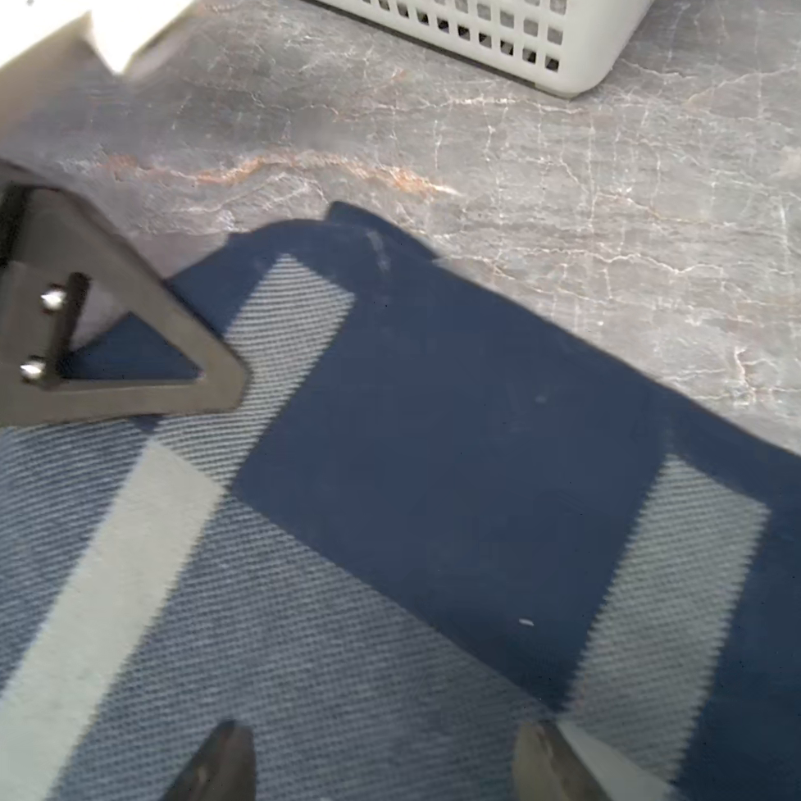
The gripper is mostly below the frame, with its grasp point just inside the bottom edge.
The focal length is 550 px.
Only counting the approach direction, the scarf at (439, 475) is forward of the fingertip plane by 110 mm.
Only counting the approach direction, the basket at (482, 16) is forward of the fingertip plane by 232 mm.
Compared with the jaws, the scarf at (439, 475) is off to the right.
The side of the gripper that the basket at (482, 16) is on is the right.
